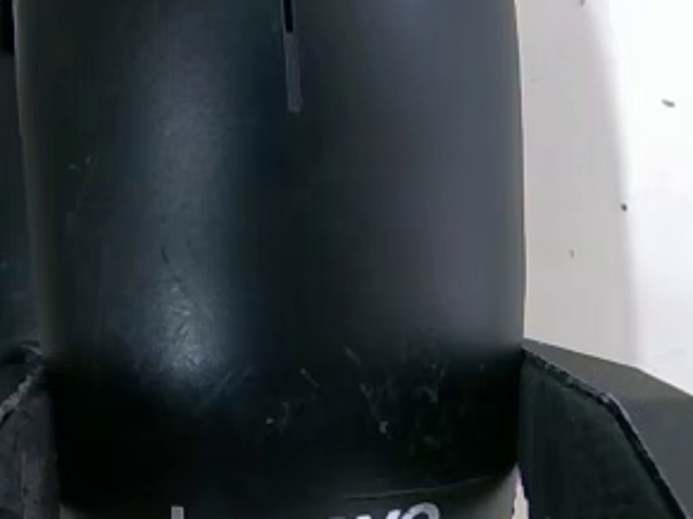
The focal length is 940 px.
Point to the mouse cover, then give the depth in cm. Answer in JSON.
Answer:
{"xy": [263, 229], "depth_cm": 8.3}

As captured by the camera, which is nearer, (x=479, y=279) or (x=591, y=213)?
(x=479, y=279)

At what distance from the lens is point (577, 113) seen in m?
0.14

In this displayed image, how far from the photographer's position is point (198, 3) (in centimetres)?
8.4

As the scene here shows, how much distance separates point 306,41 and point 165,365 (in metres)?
0.03

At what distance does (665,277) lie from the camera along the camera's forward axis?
14.2 cm

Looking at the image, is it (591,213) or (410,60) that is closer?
(410,60)

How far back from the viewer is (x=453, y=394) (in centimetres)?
8.8

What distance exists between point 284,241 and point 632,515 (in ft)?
0.12

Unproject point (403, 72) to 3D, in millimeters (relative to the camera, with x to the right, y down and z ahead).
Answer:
(5, -17, 88)

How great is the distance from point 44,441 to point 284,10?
45 millimetres

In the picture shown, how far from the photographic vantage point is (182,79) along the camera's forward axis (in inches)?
3.30

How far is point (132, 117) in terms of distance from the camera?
84 millimetres

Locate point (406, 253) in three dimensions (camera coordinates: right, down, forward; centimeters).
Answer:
(0.5, 0.0, 8.7)

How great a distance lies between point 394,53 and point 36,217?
0.125 ft

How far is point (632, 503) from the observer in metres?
0.07

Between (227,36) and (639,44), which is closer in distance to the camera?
(227,36)

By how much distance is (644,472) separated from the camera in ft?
0.23
